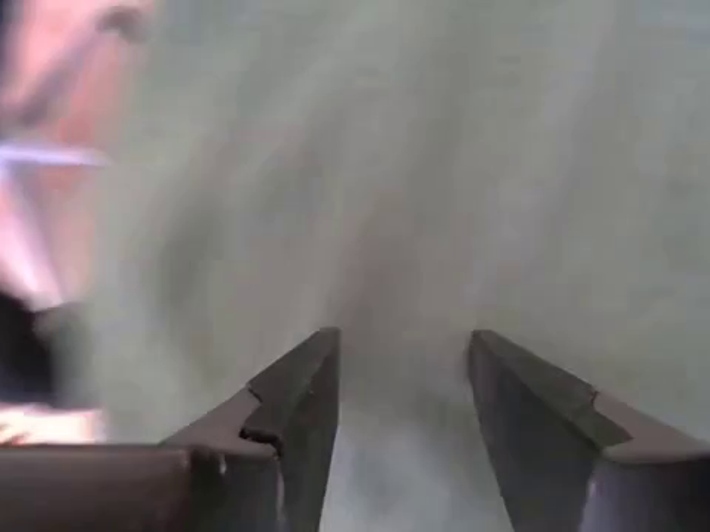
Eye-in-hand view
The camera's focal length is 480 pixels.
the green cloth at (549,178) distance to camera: 11.6 cm.
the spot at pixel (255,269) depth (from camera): 12.9 cm.
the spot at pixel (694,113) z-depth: 11.1 cm.
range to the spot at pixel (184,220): 13.3 cm.
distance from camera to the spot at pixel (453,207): 11.9 cm.
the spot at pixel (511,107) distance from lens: 12.0 cm.
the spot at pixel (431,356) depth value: 11.6 cm.
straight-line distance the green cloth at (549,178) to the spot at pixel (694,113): 3.6 cm.
